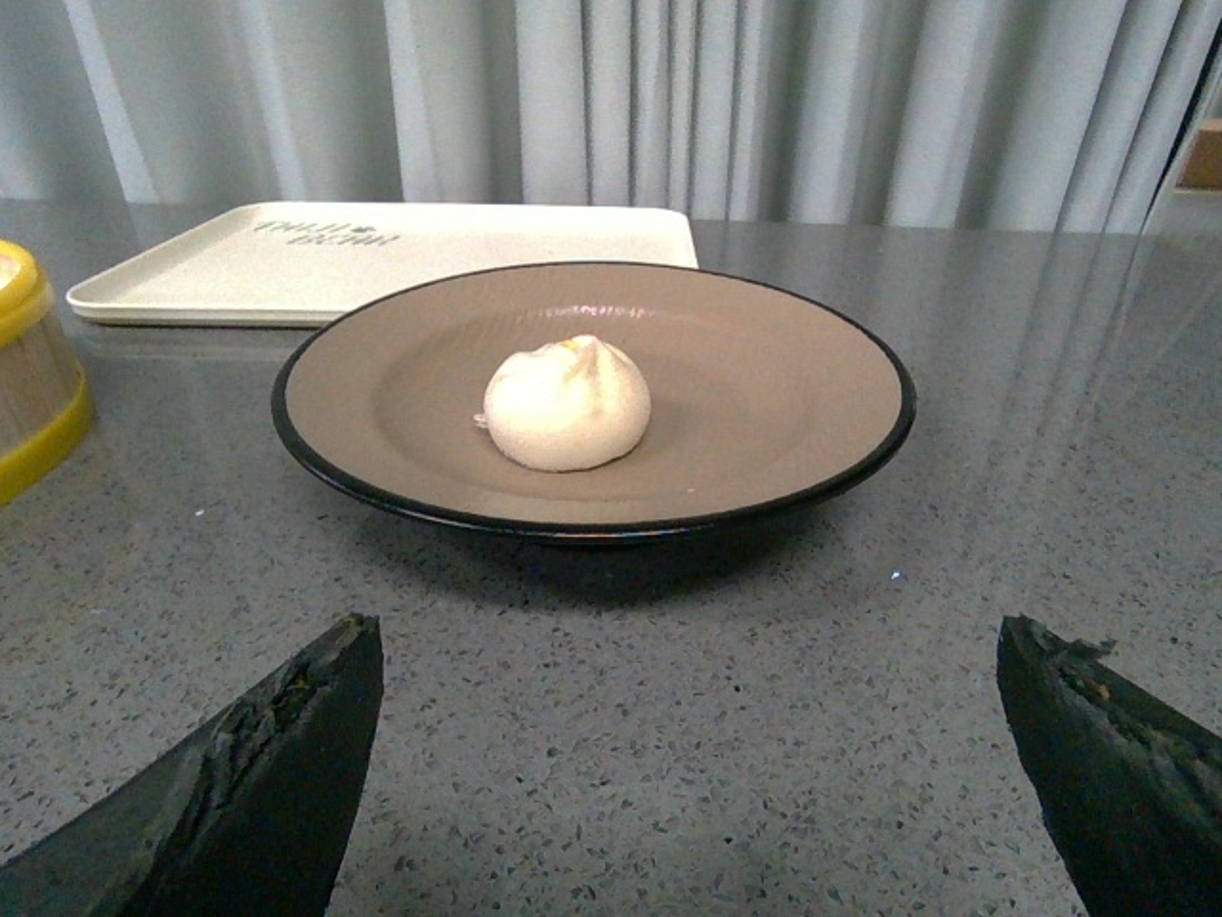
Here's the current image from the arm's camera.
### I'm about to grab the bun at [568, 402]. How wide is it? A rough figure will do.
Approx. 6 centimeters.

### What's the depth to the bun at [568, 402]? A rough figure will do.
Approx. 25 centimeters.

